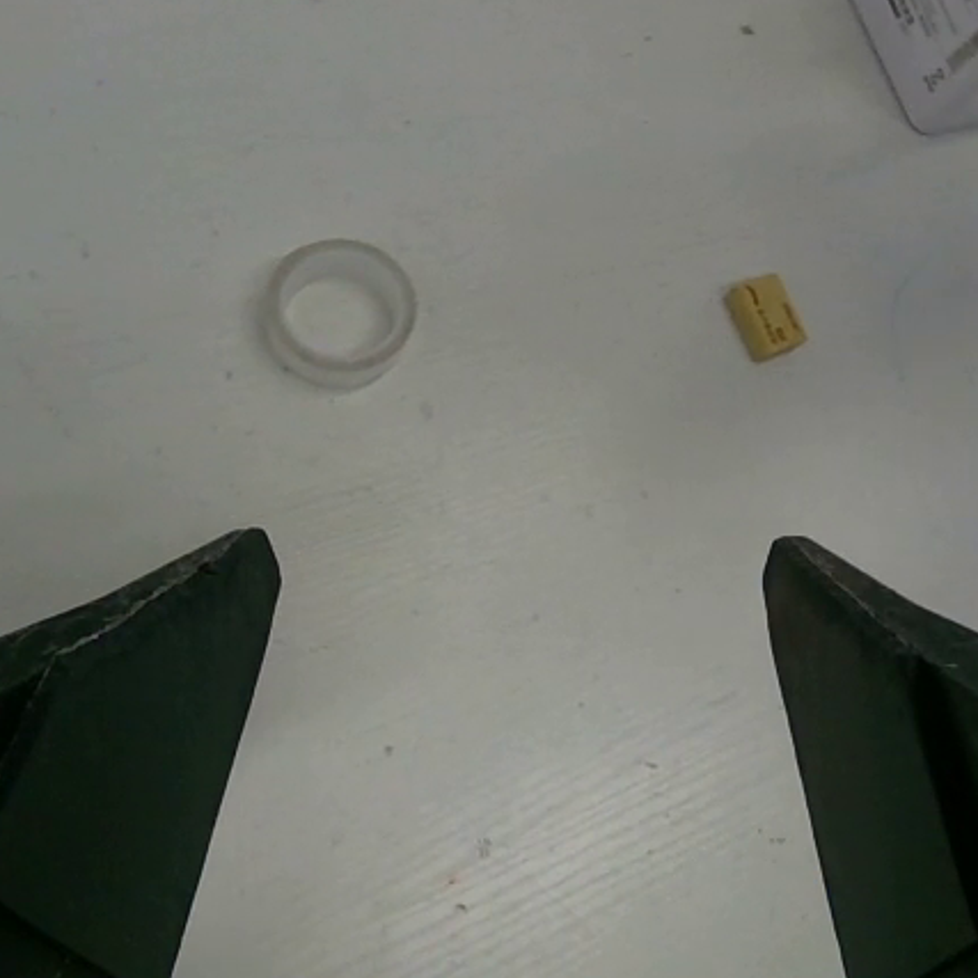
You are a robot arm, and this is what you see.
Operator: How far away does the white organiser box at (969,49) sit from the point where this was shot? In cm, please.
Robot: approximately 40.2 centimeters
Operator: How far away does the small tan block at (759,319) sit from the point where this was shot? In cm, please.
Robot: approximately 37.1 centimeters
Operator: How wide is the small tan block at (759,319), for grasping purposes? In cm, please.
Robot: approximately 2.6 centimeters
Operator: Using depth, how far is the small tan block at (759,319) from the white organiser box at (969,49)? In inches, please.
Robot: approximately 6.6 inches
